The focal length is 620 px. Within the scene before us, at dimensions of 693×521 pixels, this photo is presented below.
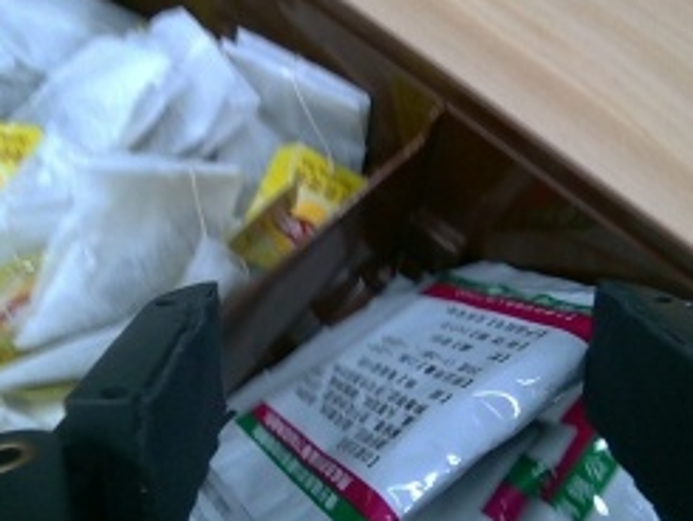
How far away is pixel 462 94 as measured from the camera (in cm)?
12.7

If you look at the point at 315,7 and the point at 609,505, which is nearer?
the point at 609,505

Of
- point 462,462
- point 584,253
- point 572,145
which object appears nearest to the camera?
point 462,462

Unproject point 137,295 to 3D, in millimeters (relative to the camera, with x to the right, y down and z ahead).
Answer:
(-43, 7, 128)

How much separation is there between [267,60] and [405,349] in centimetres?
7.6

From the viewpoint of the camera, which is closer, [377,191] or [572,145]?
[377,191]

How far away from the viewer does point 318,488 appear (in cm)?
11.1

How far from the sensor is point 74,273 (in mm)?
123

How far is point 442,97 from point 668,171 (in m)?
0.11

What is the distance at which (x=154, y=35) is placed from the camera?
0.495ft

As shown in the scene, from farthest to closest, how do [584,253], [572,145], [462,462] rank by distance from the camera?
[572,145], [584,253], [462,462]

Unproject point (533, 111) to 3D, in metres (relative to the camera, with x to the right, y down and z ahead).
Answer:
(0.062, -0.050, 0.206)

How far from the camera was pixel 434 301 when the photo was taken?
14.4cm

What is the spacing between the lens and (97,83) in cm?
13.9

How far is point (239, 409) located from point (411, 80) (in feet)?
0.27

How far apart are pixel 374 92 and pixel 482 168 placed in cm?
3.2

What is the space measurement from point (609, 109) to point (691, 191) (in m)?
0.04

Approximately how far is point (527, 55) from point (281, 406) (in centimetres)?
15.6

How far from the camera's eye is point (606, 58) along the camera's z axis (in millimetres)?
218

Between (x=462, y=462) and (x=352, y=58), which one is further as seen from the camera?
(x=352, y=58)

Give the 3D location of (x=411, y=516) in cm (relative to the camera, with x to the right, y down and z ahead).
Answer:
(1.1, 4.4, 10.4)

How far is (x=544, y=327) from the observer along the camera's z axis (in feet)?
0.41

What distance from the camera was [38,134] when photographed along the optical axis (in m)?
0.13
